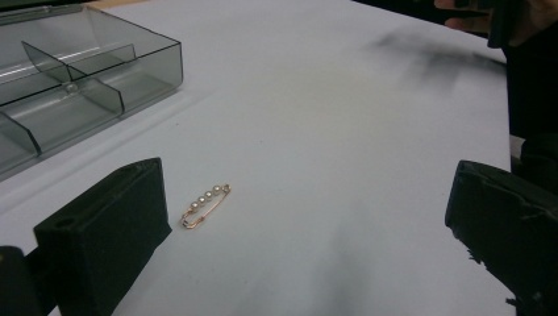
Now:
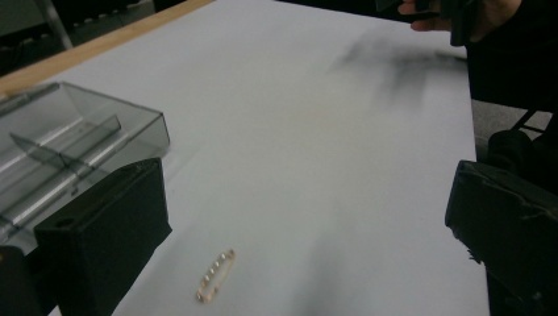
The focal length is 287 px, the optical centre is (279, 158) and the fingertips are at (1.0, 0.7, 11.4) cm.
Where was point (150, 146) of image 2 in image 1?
[160, 82]
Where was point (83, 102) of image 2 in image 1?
[103, 29]
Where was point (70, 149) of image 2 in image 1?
[79, 66]
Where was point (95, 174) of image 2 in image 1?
[100, 91]
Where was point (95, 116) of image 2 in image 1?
[112, 46]
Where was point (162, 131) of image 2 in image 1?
[177, 61]
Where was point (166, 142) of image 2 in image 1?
[179, 79]
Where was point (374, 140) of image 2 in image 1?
[397, 116]
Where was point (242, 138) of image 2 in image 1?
[259, 92]
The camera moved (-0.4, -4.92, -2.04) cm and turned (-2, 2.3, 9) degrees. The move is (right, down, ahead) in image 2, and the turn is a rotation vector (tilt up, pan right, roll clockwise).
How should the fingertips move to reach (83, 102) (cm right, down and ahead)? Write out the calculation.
Match in image 1: (103, 29)
Lens distortion: small
With the camera's turn undone = (103, 29) rotated by (2, -2.3, -9) degrees = (64, 45)
Parallax in y = 45 − 102 = -57 px
Pixels from centre = 45 − 158 = -113 px
Depth = (focal length × move down − pixels from centre × move ahead) ÷ parallax = (287 × (-4.92) − (-113) × (-2.04)) ÷ (-57) = (-1412.04 − 230.52) ÷ (-57) = -1642.56 ÷ (-57) = 28.8 cm
Right of the camera ≈ -19.9 cm
Down from the camera ≈ -5.7 cm
From the fingertips = (right, down, depth) − fingertips = (-19.9, -5.7, 28.8) − (1.0, 0.7, 11.4) = (-20.9, -6.4, 17.4) cm
Between the fingers? no
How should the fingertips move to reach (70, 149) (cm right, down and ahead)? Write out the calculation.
Match in image 1: (79, 66)
Lens distortion: small
With the camera's turn undone = (79, 66) rotated by (2, -2.3, -9) degrees = (46, 87)
Parallax in y = 87 − 149 = -62 px
Pixels from centre = 87 − 158 = -71 px
Depth = (focal length × move down − pixels from centre × move ahead) ÷ parallax = (287 × (-4.92) − (-71) × (-2.04)) ÷ (-62) = (-1412.04 − 144.84) ÷ (-62) = -1556.88 ÷ (-62) = 25.1 cm
Right of the camera ≈ -18.5 cm
Down from the camera ≈ -0.8 cm
From the fingertips = (right, down, depth) − fingertips = (-18.5, -0.8, 25.1) − (1.0, 0.7, 11.4) = (-19.5, -1.5, 13.7) cm
Between the fingers? no
